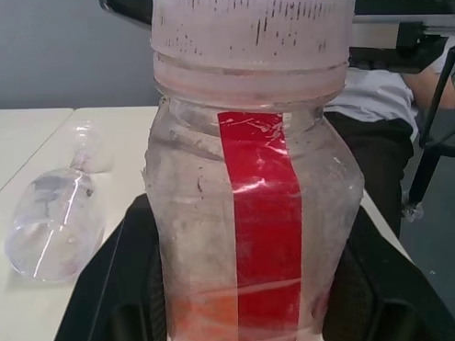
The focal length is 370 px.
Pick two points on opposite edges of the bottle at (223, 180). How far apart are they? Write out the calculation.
Actual size ≈ 4.0 cm
Edges: (144, 180), (362, 180)
Size in pixels = 362 - 144 = 218 px
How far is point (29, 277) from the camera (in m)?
0.263
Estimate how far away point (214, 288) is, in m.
0.066
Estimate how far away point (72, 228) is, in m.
0.284
